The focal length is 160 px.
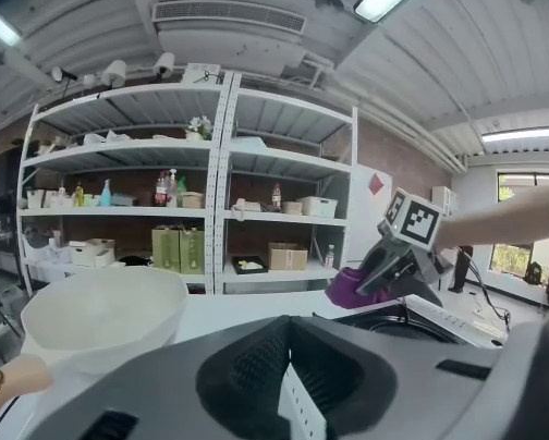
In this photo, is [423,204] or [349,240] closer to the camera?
[423,204]

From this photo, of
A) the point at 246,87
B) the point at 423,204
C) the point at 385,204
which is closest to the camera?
the point at 423,204

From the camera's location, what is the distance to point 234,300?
41.1cm

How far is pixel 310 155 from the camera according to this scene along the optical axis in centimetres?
182.5

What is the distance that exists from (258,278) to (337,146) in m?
1.820

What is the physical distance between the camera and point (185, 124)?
1.432 metres

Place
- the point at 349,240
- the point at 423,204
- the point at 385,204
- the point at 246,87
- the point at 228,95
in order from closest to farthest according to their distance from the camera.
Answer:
the point at 423,204 → the point at 228,95 → the point at 349,240 → the point at 385,204 → the point at 246,87

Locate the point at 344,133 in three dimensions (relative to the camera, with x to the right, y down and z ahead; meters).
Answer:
(0.899, -1.157, 1.952)

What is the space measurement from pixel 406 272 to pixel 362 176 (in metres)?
1.280

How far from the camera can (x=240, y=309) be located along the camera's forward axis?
36.4 centimetres

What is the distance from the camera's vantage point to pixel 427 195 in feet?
8.061

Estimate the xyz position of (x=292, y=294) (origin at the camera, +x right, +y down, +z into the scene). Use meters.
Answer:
(0.054, 0.228, 0.469)

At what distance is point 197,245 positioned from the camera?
1.009 meters

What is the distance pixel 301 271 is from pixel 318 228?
68.1 cm

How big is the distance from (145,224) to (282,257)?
1395 millimetres

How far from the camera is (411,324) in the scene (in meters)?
0.174

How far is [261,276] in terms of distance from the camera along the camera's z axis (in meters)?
1.074

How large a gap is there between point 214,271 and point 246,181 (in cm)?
98.1

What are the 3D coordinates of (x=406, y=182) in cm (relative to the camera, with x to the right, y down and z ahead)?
(219.3, -68.6, 227.8)

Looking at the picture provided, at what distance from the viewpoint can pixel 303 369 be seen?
0.268 feet

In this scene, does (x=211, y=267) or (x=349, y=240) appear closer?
(x=211, y=267)

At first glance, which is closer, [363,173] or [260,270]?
[260,270]

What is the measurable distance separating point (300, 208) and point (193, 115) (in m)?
1.260
